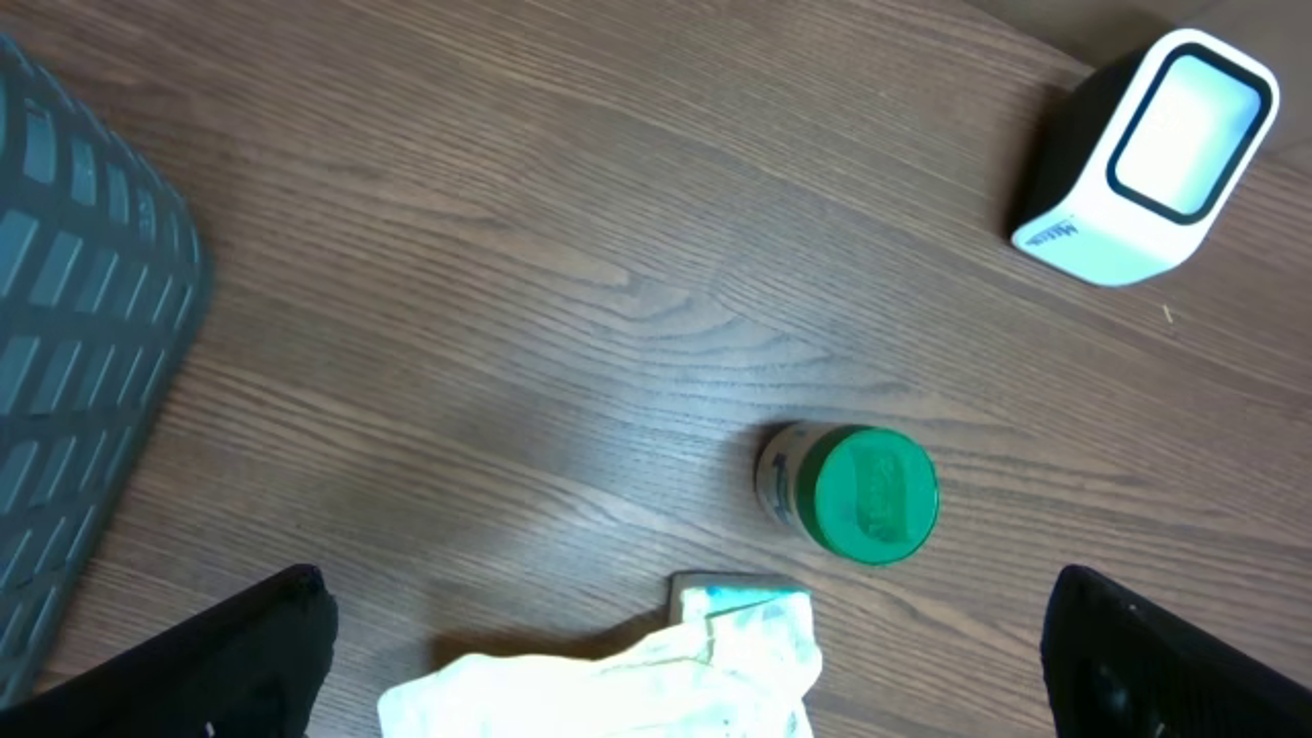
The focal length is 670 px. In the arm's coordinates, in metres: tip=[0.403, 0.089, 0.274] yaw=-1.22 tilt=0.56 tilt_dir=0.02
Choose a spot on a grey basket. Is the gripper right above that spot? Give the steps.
Grey basket: pixel (103, 255)
Where the gripper would land: (552, 466)
Gap right in the picture ~ -0.158 m
Gap up in the picture ~ 0.079 m
Picture right, in the arm's axes = (cos(yaw), sin(yaw)) = (cos(-1.22), sin(-1.22)) = (0.344, -0.939)
Picture up, in the arm's axes = (-sin(yaw), cos(yaw)) = (0.939, 0.344)
Move = gap right * picture right + gap up * picture up = -0.158 * (0.344, -0.939) + 0.079 * (0.939, 0.344) = (0.020, 0.176) m
New position = tip + move = (0.403, 0.089) + (0.020, 0.176) = (0.423, 0.265) m
Length of the move = sqrt(0.020**2 + 0.176**2) = 0.177 m
Lined up (within 0.02 m)? 0.177 >= 0.02, so no
